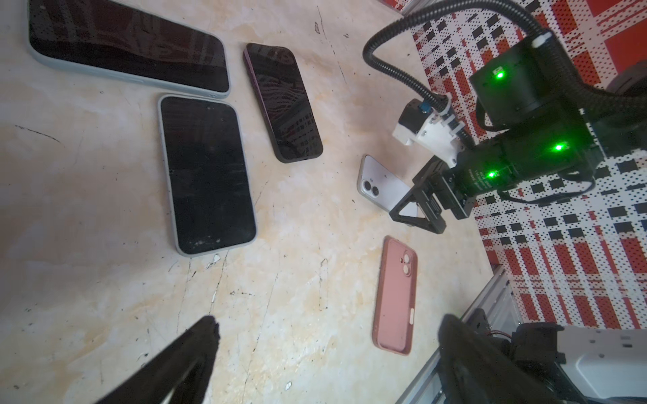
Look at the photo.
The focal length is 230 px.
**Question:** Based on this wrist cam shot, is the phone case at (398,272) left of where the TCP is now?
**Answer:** No

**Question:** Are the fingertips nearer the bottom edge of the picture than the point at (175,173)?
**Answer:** Yes

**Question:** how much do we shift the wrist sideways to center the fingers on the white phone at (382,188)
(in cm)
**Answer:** Right 9.7 cm

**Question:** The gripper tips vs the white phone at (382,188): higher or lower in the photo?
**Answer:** Lower

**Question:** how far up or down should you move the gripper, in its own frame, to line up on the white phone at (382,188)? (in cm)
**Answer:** Down 7.0 cm

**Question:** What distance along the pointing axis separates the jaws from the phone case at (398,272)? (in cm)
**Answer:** 21.5 cm

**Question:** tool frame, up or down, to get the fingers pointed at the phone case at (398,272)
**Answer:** Down

